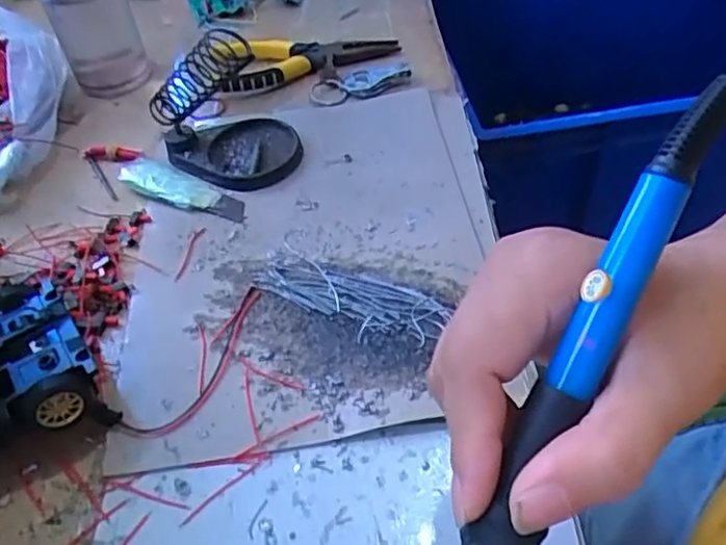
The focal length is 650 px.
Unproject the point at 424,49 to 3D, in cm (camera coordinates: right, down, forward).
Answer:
(5.2, -18.6, 54.3)

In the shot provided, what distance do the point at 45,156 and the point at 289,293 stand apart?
0.785 ft

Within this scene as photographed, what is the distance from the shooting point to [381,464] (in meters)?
0.30

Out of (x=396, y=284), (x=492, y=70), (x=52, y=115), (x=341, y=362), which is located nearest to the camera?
(x=341, y=362)

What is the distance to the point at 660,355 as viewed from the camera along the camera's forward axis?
0.18 meters

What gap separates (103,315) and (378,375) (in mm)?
166

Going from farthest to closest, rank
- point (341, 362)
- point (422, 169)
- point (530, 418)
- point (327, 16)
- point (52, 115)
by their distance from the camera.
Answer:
point (327, 16)
point (52, 115)
point (422, 169)
point (341, 362)
point (530, 418)

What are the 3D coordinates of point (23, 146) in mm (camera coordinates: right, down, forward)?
(-238, -89, 457)

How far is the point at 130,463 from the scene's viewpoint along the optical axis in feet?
1.03

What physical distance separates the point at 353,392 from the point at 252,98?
29.7cm

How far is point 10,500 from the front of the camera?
30.8cm

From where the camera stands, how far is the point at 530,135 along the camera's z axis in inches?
22.78

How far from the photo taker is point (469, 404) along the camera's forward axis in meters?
0.18

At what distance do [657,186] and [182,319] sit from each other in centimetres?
27.5

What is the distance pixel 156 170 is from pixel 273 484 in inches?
9.86

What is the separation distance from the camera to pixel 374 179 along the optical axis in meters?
0.44

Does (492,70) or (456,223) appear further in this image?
(492,70)

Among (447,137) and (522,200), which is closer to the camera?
(447,137)

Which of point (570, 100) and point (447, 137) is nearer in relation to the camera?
point (447, 137)

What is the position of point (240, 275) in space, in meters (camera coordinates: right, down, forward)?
(-0.073, 0.002, 0.391)

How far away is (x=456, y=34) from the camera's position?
847mm

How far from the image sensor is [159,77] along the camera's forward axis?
1.804 feet
